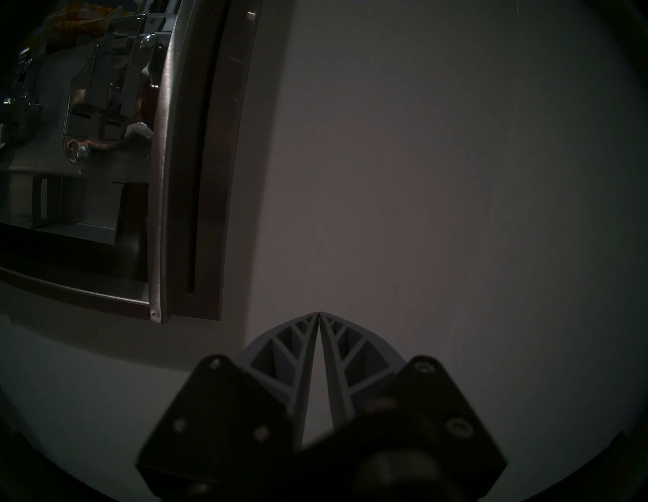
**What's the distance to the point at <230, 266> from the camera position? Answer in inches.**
approximately 8.5 in

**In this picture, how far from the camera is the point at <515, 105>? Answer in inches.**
approximately 8.3 in

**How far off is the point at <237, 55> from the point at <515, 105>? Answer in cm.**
approximately 26.5 cm

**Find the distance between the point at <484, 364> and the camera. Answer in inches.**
approximately 10.6 in

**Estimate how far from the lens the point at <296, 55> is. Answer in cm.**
approximately 18.5 cm

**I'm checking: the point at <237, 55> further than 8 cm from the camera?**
yes

